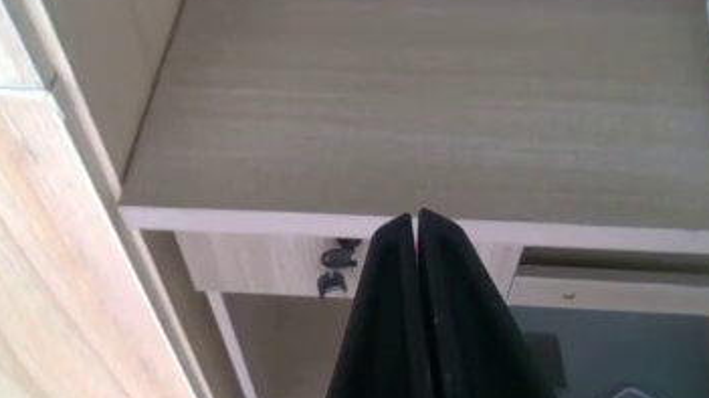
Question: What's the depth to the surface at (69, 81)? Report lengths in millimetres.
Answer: 438

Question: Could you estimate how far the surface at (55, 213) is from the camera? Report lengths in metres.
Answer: 0.518

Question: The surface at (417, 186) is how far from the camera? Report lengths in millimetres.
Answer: 517

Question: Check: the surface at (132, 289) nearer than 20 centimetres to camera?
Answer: No.

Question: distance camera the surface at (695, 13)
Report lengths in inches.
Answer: 26.2

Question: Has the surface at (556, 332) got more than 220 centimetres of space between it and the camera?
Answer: No.

